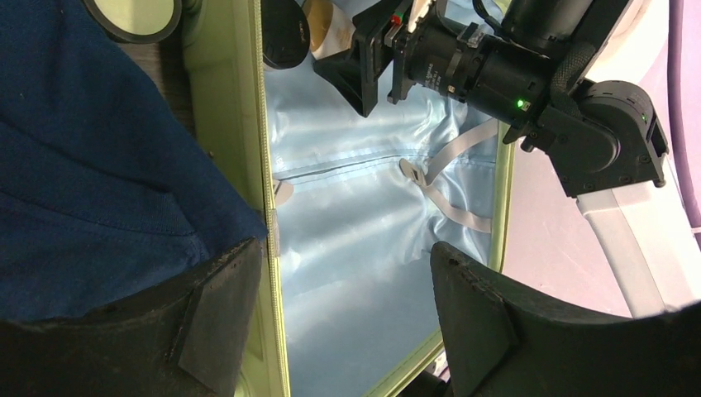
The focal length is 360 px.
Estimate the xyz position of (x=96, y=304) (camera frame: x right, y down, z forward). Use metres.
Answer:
(-0.121, 0.049, 0.168)

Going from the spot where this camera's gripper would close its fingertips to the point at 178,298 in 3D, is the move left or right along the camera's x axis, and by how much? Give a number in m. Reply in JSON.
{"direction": "left", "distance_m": 0.036}

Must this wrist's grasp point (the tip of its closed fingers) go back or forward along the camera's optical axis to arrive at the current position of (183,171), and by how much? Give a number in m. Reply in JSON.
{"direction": "forward", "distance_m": 0.024}

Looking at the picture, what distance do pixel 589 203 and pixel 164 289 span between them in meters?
0.28

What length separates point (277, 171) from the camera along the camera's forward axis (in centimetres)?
34.8

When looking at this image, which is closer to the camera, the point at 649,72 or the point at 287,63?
the point at 287,63

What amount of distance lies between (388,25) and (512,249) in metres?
0.64

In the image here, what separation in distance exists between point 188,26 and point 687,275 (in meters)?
0.39

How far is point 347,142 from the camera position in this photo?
41.2cm

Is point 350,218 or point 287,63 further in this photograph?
point 350,218

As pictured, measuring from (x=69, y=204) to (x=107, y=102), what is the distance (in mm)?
49

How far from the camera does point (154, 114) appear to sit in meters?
0.16

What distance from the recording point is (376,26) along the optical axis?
262 mm

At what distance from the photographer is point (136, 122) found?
15.8cm

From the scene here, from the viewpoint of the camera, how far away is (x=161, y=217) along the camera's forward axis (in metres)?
0.18

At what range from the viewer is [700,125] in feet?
1.79

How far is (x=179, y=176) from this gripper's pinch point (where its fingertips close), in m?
0.09

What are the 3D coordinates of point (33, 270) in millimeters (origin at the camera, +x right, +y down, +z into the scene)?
(-138, 30, 153)

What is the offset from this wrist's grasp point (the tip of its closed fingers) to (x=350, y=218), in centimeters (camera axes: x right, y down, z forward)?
(0.3, 0.4, 28.8)

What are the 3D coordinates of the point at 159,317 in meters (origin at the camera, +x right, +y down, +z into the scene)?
(-0.037, 0.023, 0.069)

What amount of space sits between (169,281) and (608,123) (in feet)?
0.88

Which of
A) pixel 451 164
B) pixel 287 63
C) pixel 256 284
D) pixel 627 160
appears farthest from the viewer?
pixel 451 164

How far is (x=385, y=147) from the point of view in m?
0.47

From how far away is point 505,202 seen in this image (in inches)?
20.80

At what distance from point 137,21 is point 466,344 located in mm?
247

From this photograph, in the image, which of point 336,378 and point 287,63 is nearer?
point 287,63

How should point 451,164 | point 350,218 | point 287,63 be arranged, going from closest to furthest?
1. point 287,63
2. point 350,218
3. point 451,164
